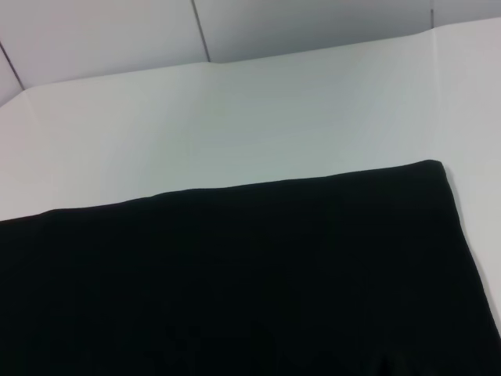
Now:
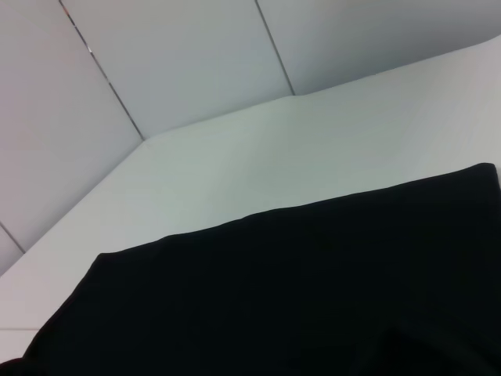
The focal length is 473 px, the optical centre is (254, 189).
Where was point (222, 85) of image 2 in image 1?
[128, 38]
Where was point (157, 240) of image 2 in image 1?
[39, 213]
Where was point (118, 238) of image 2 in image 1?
out of view
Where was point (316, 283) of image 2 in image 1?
[248, 285]
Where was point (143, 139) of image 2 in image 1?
[23, 87]
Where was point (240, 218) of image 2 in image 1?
[150, 195]
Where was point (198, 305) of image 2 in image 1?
[93, 303]
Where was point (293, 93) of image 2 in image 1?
[208, 60]
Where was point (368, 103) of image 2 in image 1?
[295, 82]
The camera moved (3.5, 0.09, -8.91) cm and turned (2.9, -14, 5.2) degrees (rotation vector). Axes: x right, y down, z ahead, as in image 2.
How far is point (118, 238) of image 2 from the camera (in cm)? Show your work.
Same point in image 1: out of view, so can't triangulate
Depth ≈ 75.0 cm
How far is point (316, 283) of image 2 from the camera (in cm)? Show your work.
Same point in image 1: (248, 285)
Lens distortion: small
With the camera's turn undone = (248, 285) rotated by (-2.9, 14, -5.2) degrees = (376, 308)
Parallax in x = 376 − 316 = 60 px
Pixels from centre = 376 − 254 = 122 px
Depth = (focal length × move right − pixels from centre × move ahead) ÷ parallax = (473 × 3.5 − 122 × (-8.91)) ÷ 60 = (1655.5 − (-1087.02)) ÷ 60 = 2742.52 ÷ 60 = 45.7 cm
